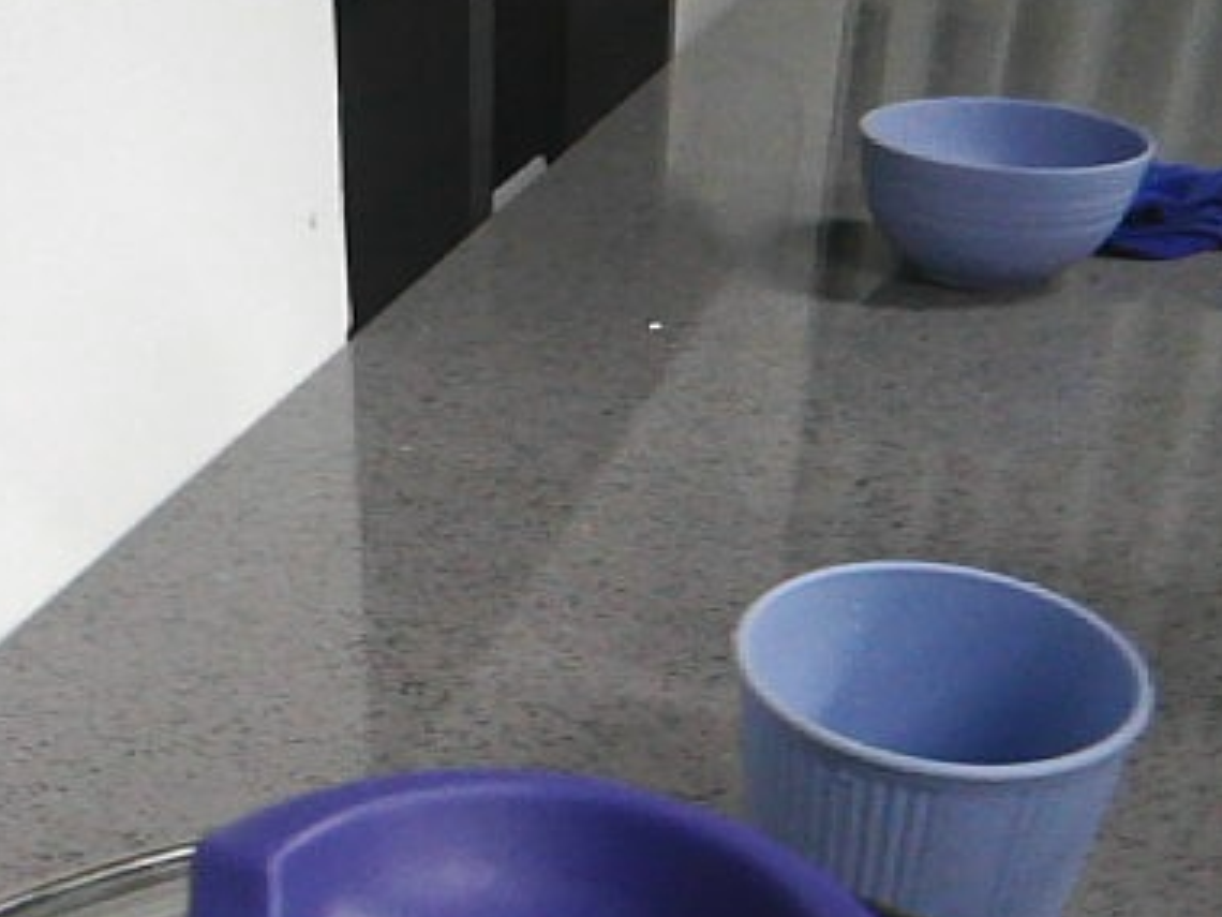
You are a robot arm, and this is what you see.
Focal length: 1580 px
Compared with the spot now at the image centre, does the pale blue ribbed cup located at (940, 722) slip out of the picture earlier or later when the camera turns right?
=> Later.
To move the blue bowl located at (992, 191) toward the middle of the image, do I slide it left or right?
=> Left.
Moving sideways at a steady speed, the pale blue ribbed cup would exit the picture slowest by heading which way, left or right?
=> Left.
